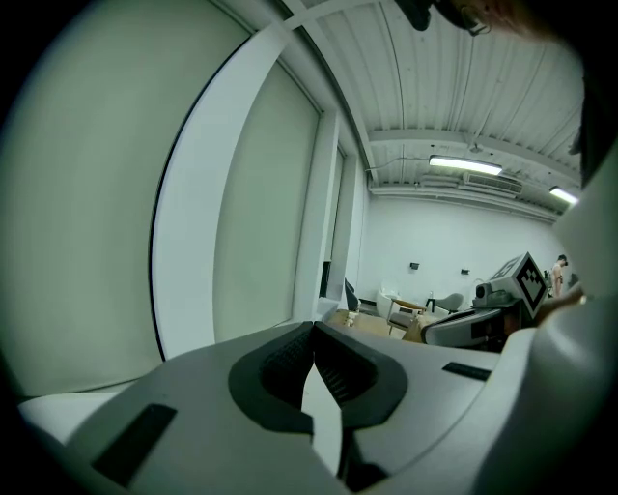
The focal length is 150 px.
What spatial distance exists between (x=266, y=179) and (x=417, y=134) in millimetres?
2120

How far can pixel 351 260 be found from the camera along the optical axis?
2.177 meters

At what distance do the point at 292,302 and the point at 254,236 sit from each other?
0.744 meters

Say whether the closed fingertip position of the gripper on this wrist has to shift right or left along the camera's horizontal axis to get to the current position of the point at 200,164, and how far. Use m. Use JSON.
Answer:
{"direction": "left", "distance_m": 0.393}

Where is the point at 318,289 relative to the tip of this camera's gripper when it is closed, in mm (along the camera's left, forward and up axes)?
(-64, 1171, -309)

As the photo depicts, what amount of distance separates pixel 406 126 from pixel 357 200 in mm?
1329

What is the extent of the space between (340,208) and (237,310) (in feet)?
5.989

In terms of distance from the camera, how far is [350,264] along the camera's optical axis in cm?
214.6

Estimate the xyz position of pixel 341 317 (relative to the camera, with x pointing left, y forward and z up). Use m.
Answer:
(-0.279, 1.223, -0.613)

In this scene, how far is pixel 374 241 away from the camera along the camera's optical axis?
124.35 inches

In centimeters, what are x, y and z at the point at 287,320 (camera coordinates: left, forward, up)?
(21.1, 126.6, -66.1)

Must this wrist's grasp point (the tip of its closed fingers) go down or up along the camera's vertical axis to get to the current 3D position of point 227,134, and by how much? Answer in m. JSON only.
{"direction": "up", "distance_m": 0.517}

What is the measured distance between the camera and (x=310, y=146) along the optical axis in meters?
1.270

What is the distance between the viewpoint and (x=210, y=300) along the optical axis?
19.60 inches

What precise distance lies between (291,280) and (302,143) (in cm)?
125.3

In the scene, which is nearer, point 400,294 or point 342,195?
point 342,195

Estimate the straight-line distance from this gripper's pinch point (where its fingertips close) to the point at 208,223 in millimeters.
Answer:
542

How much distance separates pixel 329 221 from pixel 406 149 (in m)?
1.858

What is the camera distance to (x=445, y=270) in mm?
2406

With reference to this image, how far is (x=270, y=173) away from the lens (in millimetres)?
917

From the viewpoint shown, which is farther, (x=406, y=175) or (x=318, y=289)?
(x=406, y=175)

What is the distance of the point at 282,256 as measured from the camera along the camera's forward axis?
1.130m

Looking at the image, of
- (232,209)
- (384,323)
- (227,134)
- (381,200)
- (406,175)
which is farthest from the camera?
(381,200)

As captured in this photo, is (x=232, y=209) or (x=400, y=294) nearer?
(x=232, y=209)

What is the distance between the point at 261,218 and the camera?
2.973 feet

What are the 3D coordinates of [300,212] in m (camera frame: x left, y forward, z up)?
(0.083, 1.276, 0.331)

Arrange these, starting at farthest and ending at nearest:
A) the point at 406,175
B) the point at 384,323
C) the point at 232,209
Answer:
the point at 406,175 → the point at 384,323 → the point at 232,209
